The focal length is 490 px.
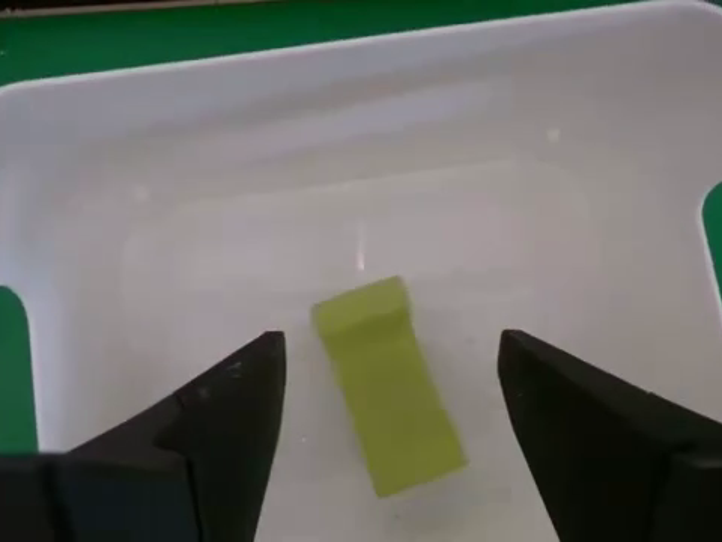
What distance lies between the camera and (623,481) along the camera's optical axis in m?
0.067

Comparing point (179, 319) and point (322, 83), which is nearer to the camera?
point (322, 83)

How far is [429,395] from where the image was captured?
0.536 ft

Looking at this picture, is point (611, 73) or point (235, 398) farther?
point (611, 73)

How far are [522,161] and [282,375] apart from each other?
0.134 meters

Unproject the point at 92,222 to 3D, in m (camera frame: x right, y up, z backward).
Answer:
(-0.090, 0.016, -0.159)

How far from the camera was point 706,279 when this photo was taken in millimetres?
144

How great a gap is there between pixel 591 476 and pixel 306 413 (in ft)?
0.386

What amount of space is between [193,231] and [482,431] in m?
0.130

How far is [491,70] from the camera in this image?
127 mm

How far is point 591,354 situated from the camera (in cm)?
18.3

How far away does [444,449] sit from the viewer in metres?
0.162

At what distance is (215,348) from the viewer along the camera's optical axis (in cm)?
17.7

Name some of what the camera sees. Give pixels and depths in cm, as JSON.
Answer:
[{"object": "lime bar", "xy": [385, 395], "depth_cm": 16.2}]

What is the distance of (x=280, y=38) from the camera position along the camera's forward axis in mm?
192

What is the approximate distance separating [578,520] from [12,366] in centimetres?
18.3

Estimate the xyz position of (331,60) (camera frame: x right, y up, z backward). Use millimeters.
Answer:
(-7, 48, -111)

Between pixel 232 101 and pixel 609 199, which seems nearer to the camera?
pixel 232 101
